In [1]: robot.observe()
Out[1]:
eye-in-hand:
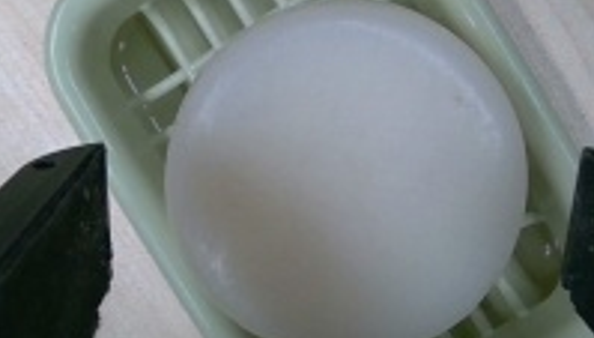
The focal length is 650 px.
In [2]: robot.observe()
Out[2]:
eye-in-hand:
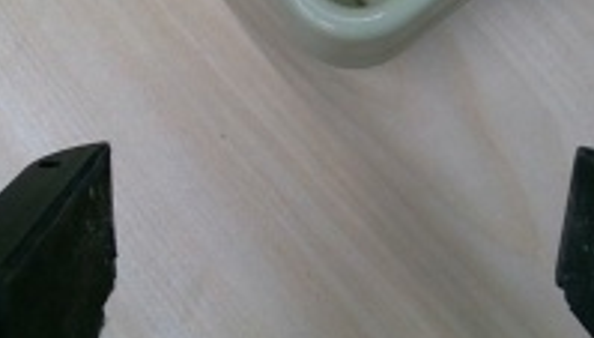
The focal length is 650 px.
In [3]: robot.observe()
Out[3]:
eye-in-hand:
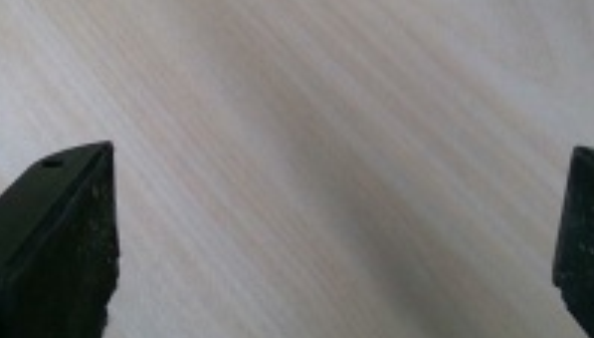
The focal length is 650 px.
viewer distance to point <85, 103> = 18 cm
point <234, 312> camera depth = 18 cm
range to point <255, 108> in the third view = 18 cm
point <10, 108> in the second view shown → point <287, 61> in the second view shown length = 9 cm
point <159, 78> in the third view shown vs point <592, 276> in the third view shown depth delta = 9 cm
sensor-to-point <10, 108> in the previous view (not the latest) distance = 20 cm
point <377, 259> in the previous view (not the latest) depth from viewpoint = 19 cm
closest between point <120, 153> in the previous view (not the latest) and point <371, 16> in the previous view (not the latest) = Point <371, 16> in the previous view (not the latest)
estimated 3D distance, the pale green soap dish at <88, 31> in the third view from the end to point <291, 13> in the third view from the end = 5 cm
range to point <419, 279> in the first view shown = 11 cm
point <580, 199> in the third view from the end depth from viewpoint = 10 cm
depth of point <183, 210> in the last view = 18 cm
